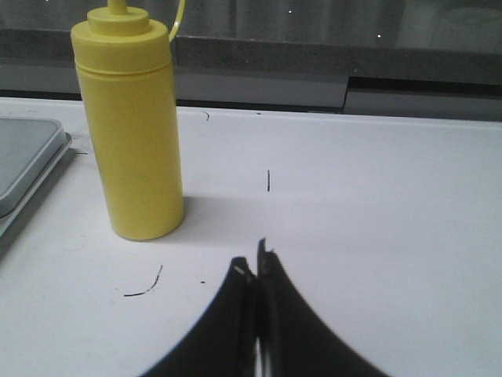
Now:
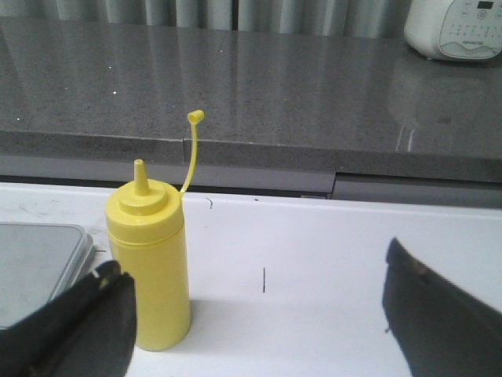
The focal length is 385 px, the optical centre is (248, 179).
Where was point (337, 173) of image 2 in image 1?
[350, 80]
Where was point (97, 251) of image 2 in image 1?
[77, 154]
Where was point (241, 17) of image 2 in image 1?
out of view
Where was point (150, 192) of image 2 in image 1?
[128, 14]
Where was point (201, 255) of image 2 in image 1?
[196, 159]
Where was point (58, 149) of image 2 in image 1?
[34, 50]
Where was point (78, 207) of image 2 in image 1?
[57, 116]
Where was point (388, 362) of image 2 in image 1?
[416, 254]
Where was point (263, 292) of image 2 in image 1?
[268, 191]
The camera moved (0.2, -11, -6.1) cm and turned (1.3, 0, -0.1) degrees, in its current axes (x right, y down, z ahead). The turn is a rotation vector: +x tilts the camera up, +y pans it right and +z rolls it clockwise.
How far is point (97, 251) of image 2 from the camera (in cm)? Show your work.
Same point in image 1: (77, 154)
Lens distortion: small
Without the rotation = (77, 154) rotated by (-1.3, 0, 0.1) degrees = (77, 162)
Shift in y = 162 − 251 = -89 px
Pixels from centre = 162 − 179 = -17 px
Depth = (focal length × move down − pixels from centre × move ahead) ÷ shift = (385 × (-11) − (-17) × (-6.1)) ÷ (-89) = (-4235 − 103.7) ÷ (-89) = -4338.7 ÷ (-89) = 48.7 cm
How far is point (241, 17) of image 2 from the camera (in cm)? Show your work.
Same point in image 1: out of view, so can't triangulate
Estimated depth ≈ 106.6 cm
